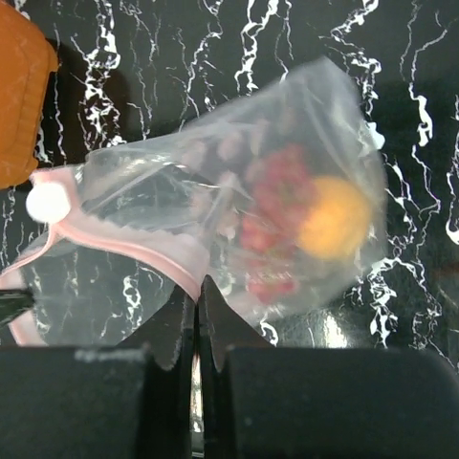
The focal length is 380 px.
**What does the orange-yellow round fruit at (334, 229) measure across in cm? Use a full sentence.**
The orange-yellow round fruit at (334, 229) is approximately 6.8 cm in width.

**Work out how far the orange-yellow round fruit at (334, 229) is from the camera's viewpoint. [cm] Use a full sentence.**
The photo places the orange-yellow round fruit at (334, 229) at a depth of 42.2 cm.

